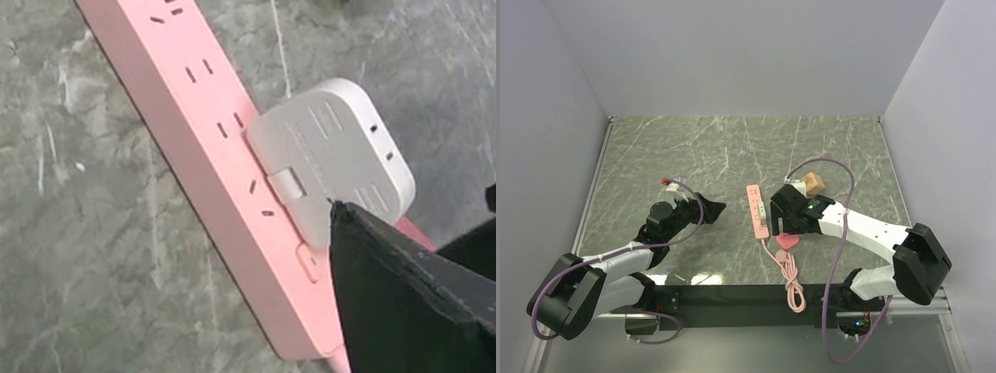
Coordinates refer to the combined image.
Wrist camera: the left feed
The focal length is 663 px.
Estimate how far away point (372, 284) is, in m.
0.12
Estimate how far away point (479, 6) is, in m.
0.62
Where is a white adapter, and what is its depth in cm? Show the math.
Location: (331, 146)
Edge pixels: (276, 196), (389, 133)
Size in pixels = √((389 - 276)² + (196 - 133)²) = 129 px
Real size ≈ 5.6 cm
Distance from the camera = focal length · real size / size in pixels = 663 · 5.6 / 129 = 28.8 cm
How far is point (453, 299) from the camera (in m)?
0.09
